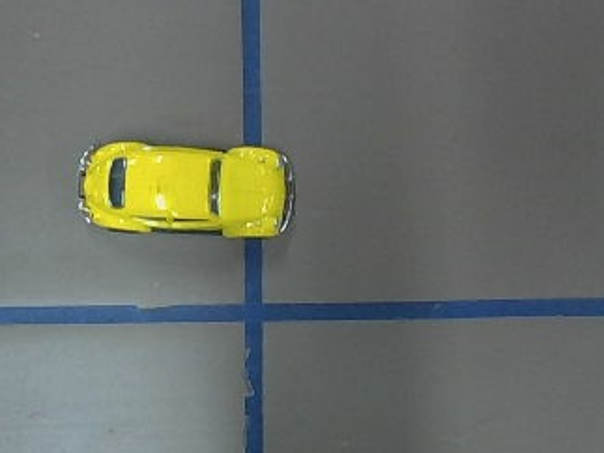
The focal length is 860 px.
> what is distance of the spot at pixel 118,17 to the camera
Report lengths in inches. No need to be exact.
18 in
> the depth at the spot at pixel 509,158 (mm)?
485 mm
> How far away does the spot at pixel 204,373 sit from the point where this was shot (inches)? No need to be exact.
18 in
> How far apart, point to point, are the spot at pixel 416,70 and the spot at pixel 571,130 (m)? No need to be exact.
0.09 m
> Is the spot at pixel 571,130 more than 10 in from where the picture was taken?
yes
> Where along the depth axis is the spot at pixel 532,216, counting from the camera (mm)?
486 mm
